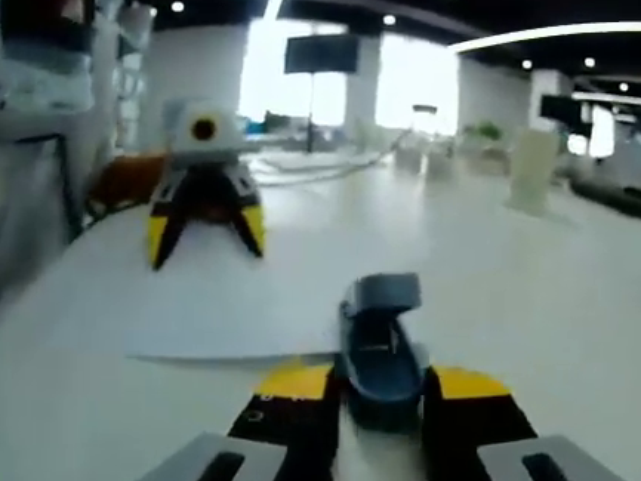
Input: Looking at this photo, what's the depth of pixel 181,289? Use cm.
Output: roughly 20.4 centimeters
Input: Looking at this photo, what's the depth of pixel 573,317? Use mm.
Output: roughly 152 millimeters
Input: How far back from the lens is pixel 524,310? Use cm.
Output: roughly 17.0 centimeters
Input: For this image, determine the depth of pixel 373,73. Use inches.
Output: roughly 177.8 inches
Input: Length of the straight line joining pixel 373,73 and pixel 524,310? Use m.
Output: roughly 5.177 meters
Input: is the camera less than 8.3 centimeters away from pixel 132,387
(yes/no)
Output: no
